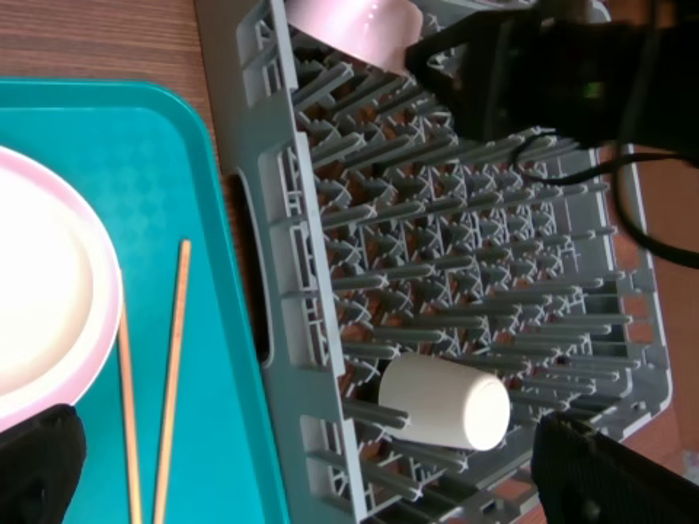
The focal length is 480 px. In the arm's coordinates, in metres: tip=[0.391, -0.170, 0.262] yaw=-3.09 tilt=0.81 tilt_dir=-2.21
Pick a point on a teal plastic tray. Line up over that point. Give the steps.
Teal plastic tray: pixel (112, 133)
Spot straight below the gripper: (91, 357)
Error right in the image ≈ 0.006 m
Error up in the image ≈ 0.158 m
Image right, in the arm's axes = (cos(yaw), sin(yaw)) = (cos(-3.09), sin(-3.09)) = (-0.999, -0.052)
Image up, in the arm's axes = (-sin(yaw), cos(yaw)) = (0.052, -0.999)
Move = error right × image right + error up × image up = 0.006 × (-0.999, -0.052) + 0.158 × (0.052, -0.999) = (0.002, -0.158) m
Target = tip + move = (0.391, -0.170) + (0.002, -0.158) = (0.393, -0.328) m
Length of the move = √(0.002² + (-0.158)²) = 0.158 m
Lined up before moving (within 0.02 m)? 0.158 ≥ 0.02, so no
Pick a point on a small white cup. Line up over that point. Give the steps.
Small white cup: pixel (452, 398)
Spot straight below the gripper: (91, 357)
Error right in the image ≈ 0.238 m
Error up in the image ≈ -0.031 m
Image right, in the arm's axes = (cos(yaw), sin(yaw)) = (cos(-3.09), sin(-3.09)) = (-0.999, -0.052)
Image up, in the arm's axes = (-sin(yaw), cos(yaw)) = (0.052, -0.999)
Move = error right × image right + error up × image up = 0.238 × (-0.999, -0.052) + (-0.031) × (0.052, -0.999) = (-0.239, 0.019) m
Target = tip + move = (0.391, -0.170) + (-0.239, 0.019) = (0.152, -0.151) m
Length of the move = √((-0.239)² + 0.019²) = 0.240 m
Lined up before moving (within 0.02 m)? 0.240 ≥ 0.02, so no
